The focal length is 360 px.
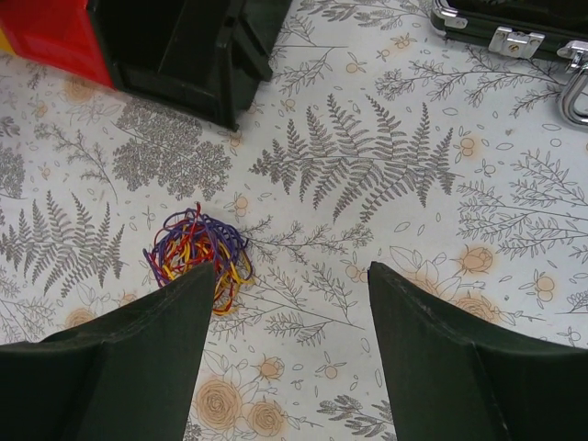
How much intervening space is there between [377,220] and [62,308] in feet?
0.981

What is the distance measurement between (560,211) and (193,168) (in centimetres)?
28.0

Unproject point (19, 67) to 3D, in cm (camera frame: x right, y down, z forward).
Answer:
(-28.8, -16.5, 37.5)

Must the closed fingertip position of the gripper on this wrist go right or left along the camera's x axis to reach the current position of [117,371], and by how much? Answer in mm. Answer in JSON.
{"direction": "left", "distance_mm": 33}

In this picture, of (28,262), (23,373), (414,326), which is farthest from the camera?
(28,262)

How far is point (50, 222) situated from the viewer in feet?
1.142

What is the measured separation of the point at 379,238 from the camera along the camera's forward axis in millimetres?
269

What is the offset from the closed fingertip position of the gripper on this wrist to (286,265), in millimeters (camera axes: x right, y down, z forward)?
(-5, 13, 136)

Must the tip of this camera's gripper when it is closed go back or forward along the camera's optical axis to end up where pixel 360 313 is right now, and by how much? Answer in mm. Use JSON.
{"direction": "forward", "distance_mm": 119}

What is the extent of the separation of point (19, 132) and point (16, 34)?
9.5 centimetres

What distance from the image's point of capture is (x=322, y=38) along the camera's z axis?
293 millimetres

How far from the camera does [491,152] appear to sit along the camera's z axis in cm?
25.4

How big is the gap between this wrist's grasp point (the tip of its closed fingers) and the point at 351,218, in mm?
136

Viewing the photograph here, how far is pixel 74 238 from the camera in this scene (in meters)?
0.339

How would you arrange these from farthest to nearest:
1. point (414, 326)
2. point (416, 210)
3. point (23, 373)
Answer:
point (416, 210) > point (414, 326) > point (23, 373)

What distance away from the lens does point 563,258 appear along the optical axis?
23.8 centimetres

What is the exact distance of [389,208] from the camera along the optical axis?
26.9 centimetres

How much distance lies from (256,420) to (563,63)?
13.49 inches

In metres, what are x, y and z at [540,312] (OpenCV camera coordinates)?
(0.165, 0.059, 0.239)

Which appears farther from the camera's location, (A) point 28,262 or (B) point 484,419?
(A) point 28,262

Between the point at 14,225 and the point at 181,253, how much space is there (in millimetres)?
225

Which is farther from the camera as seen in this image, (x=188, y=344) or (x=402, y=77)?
(x=402, y=77)

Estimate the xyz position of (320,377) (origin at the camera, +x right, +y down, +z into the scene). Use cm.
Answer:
(2.0, 11.5, 27.1)

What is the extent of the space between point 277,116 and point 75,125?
8.13 inches

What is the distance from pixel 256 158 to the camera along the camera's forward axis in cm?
29.9

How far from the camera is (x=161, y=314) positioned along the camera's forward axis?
0.091m
